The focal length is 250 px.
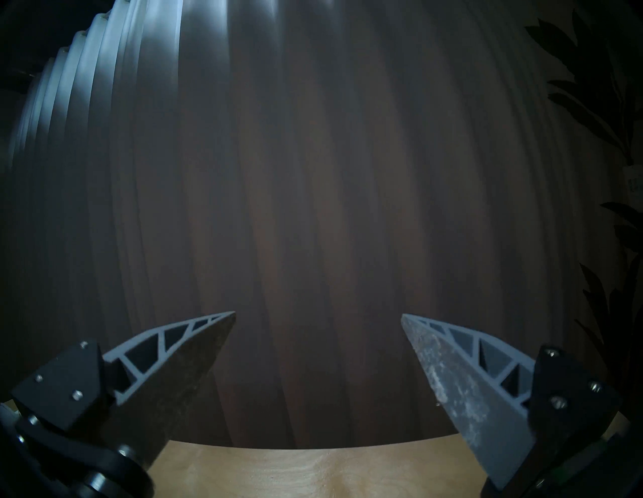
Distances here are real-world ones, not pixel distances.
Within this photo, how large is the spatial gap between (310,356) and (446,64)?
3.486ft

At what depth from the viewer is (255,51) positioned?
0.831m

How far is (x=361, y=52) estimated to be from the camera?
28.39 inches

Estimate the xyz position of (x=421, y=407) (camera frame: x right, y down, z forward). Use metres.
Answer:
(0.344, 0.530, 0.744)

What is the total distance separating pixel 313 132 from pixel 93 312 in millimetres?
1233

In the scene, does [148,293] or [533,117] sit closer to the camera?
[533,117]

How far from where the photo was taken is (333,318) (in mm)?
778

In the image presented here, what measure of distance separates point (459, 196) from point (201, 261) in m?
0.887

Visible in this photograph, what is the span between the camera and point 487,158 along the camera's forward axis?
0.680 metres

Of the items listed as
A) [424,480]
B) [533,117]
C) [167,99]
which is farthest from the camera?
[167,99]

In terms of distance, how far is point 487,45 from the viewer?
2.156ft

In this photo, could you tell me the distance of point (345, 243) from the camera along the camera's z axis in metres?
0.755

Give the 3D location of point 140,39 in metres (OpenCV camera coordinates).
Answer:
(-0.885, -1.041, 0.928)

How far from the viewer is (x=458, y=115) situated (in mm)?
687

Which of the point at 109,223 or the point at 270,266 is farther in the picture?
the point at 109,223

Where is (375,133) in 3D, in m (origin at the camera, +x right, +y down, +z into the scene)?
(0.177, -0.349, 0.723)

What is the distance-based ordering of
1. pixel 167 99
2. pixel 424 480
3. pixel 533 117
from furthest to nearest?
pixel 167 99
pixel 533 117
pixel 424 480

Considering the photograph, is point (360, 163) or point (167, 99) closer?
point (360, 163)

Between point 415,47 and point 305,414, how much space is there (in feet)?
4.281

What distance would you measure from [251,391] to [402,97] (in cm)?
112.7

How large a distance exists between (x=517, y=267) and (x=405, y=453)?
69.2 centimetres

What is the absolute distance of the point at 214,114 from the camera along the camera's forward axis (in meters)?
0.862

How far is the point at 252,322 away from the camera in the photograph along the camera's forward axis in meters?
0.847
